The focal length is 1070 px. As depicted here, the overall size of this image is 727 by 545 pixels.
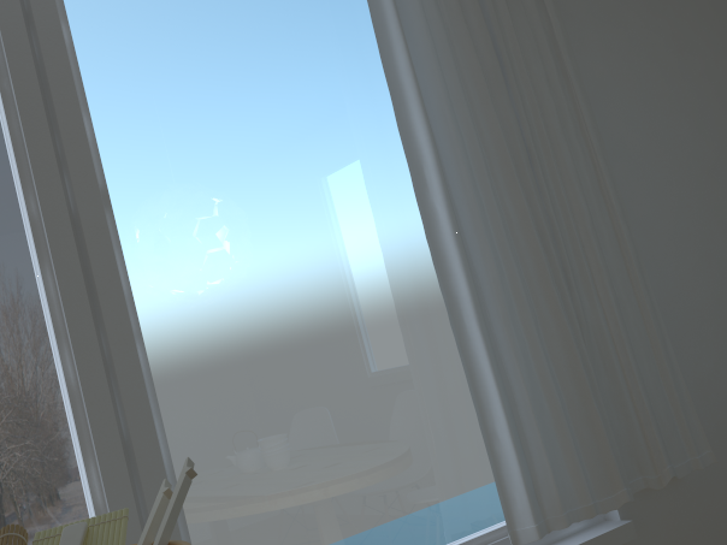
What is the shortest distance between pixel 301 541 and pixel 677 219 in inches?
65.8

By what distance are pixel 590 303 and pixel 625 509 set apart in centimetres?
61

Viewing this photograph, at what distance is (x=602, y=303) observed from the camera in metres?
3.20

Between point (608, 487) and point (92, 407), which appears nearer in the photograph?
point (92, 407)

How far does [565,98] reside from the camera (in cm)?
330

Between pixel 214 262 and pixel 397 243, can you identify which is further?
pixel 397 243

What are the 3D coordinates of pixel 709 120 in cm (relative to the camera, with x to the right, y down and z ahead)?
(121, -53, 372)

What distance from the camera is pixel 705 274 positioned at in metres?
3.56

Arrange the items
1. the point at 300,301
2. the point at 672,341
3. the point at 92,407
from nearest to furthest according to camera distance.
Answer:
1. the point at 92,407
2. the point at 300,301
3. the point at 672,341

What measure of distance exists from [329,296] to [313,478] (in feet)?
1.59

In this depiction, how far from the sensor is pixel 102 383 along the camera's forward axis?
2524mm

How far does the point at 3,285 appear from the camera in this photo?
8.13ft

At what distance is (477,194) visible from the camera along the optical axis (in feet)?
9.87

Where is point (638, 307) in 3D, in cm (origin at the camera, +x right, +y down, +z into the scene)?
(84, 10, 329)

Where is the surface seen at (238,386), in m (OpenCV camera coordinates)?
(-0.32, 0.29, 2.74)

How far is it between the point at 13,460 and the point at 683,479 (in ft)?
6.56

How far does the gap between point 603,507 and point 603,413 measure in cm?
26

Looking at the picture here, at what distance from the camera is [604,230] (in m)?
3.28

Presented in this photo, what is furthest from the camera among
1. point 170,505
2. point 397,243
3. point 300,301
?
point 397,243

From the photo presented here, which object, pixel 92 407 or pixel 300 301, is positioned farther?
pixel 300 301

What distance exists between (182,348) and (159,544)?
5.04ft

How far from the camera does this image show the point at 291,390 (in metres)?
2.81

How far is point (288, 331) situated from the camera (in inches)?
112
